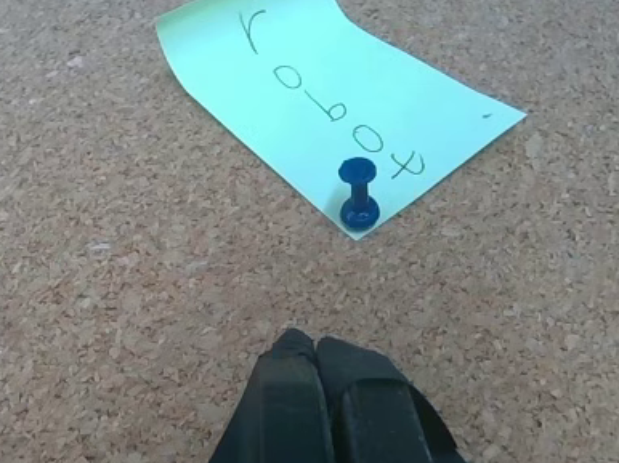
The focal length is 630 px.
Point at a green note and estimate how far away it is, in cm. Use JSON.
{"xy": [315, 92], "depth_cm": 14.9}
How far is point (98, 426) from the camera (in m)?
0.103
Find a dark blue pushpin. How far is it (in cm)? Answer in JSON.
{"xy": [361, 212], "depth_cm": 12.5}
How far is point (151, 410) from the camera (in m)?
0.104
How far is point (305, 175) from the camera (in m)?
0.134
